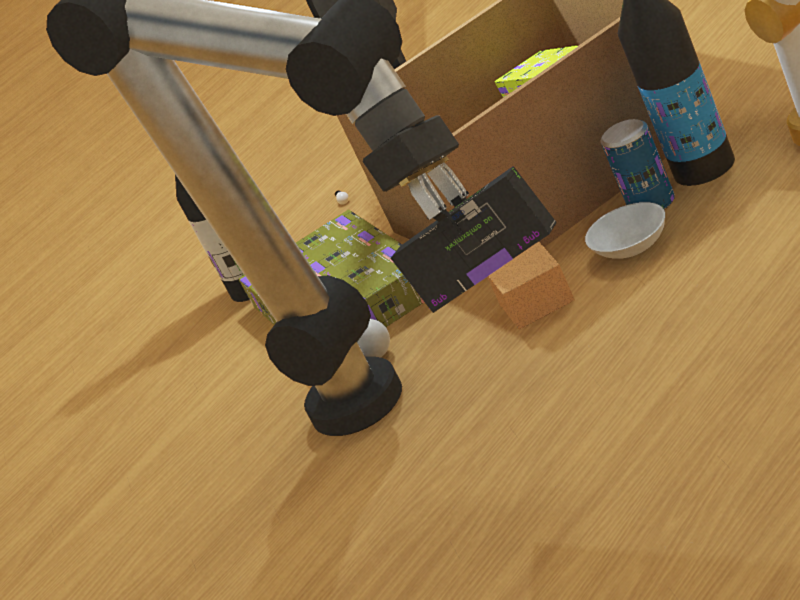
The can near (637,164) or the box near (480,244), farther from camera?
the can
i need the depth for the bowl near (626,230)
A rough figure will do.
about 2.4 m
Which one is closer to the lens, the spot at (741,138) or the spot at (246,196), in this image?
the spot at (246,196)
